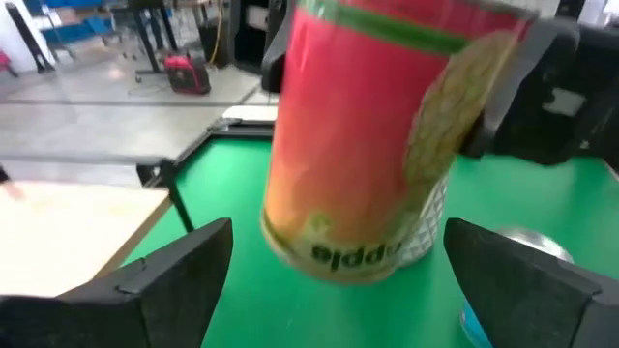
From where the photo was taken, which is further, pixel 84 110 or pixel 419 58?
pixel 84 110

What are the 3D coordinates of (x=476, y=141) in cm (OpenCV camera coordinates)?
(4.6, -1.0, 8.8)

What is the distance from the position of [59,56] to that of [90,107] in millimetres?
2127

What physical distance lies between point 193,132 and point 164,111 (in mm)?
710

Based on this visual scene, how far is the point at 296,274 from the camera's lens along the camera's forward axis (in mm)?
376

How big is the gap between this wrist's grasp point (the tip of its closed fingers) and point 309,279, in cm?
27.8

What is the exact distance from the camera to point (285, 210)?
0.325 ft

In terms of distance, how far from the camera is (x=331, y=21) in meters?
0.07

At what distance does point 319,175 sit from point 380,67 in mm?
32

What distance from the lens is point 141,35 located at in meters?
3.96

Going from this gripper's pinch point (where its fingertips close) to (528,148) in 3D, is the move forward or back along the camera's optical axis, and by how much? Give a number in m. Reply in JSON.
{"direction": "forward", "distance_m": 0.040}

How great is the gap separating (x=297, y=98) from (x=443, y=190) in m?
0.29

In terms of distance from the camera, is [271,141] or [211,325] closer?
[211,325]

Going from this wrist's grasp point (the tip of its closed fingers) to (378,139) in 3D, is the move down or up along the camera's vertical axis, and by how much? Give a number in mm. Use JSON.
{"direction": "up", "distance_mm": 28}

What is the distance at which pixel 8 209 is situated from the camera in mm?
281

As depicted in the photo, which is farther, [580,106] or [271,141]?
[271,141]

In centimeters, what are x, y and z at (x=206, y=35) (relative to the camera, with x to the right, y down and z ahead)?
(-138.7, -185.9, 408.2)

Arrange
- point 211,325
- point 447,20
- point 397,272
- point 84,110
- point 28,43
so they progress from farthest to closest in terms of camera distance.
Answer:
1. point 28,43
2. point 84,110
3. point 397,272
4. point 211,325
5. point 447,20

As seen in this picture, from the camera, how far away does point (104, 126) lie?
3004mm

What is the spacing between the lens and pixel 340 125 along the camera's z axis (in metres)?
0.08

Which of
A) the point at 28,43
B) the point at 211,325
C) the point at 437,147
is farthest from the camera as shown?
the point at 28,43

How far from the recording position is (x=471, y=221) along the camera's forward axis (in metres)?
0.42

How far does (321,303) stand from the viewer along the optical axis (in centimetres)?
34.0

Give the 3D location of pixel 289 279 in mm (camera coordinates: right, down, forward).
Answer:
(-27, 121, 370)

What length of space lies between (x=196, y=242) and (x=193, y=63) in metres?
3.75

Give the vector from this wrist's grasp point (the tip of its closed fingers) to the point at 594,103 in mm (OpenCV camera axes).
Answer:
(109, -50, 22)

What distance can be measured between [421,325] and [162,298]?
1.010ft
